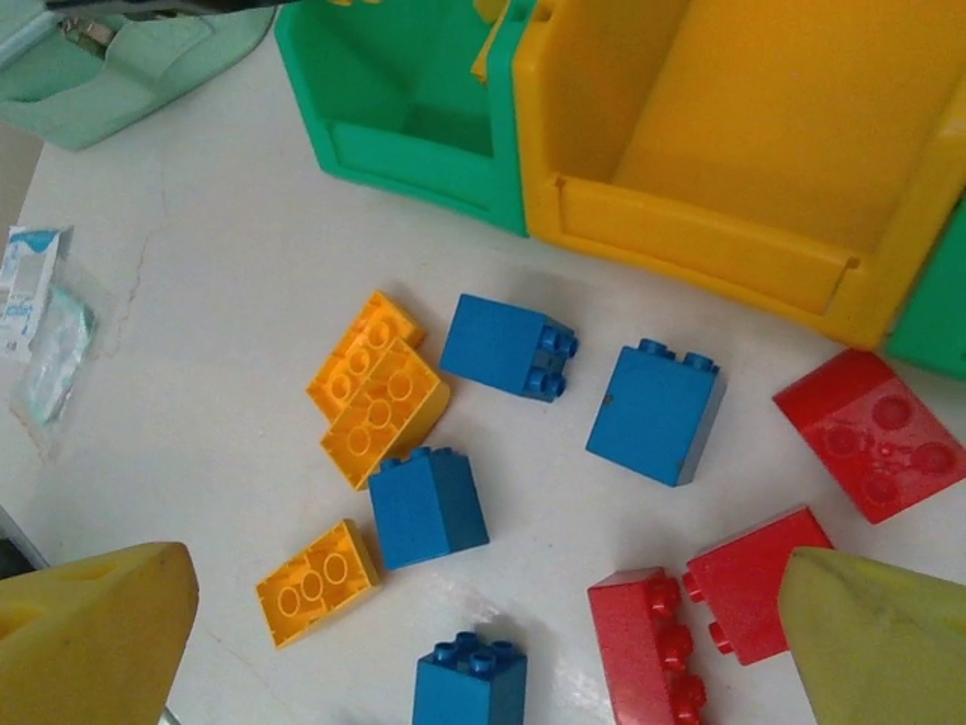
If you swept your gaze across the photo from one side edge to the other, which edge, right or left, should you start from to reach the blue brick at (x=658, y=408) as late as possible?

Left

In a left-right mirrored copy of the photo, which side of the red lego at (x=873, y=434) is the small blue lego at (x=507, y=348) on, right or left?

Right

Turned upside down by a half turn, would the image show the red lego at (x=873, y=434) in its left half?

Yes

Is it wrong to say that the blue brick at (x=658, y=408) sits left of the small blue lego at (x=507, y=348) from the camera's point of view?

Yes

